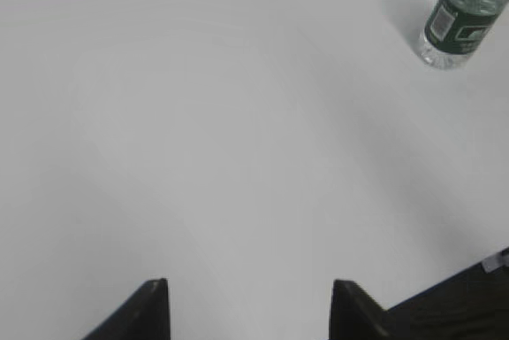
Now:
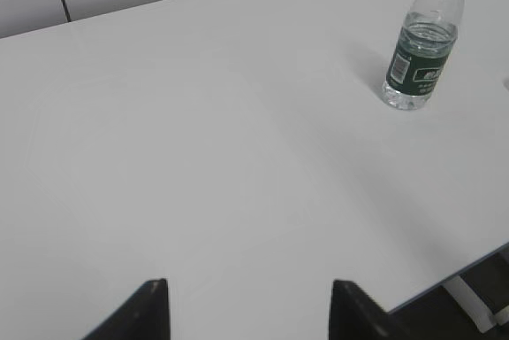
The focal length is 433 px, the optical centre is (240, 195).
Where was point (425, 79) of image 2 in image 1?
[470, 38]
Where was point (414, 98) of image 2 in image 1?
[453, 57]
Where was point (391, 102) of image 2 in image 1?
[426, 57]
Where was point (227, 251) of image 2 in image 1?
[233, 231]
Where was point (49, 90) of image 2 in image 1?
[43, 26]
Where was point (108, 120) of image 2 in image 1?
[108, 68]
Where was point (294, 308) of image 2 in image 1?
[299, 298]
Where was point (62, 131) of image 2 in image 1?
[58, 79]
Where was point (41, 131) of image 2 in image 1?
[36, 79]
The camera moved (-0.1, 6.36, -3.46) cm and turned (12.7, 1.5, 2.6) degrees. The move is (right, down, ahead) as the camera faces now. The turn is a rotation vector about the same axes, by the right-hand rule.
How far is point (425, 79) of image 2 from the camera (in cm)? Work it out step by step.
Same point in image 1: (470, 38)
Lens distortion: small
With the camera's turn undone = (470, 38) rotated by (-12.7, -1.5, -2.6) degrees = (439, 132)
Disparity in y = 132 − 79 = 53 px
Pixels from centre = 132 − 195 = -63 px
Depth = (focal length × move down − pixels from centre × move ahead) / disparity = (433 × 6.36 − (-63) × (-3.46)) / 53 = (2753.88 − 217.98) / 53 = 2535.9 / 53 = 47.8 cm
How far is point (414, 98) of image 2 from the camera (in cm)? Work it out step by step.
Same point in image 1: (453, 57)
Lens distortion: small
With the camera's turn undone = (453, 57) rotated by (-12.7, -1.5, -2.6) degrees = (426, 150)
Disparity in y = 150 − 98 = 52 px
Pixels from centre = 150 − 195 = -45 px
Depth = (focal length × move down − pixels from centre × move ahead) / disparity = (433 × 6.36 − (-45) × (-3.46)) / 52 = (2753.88 − 155.7) / 52 = 2598.18 / 52 = 50.0 cm
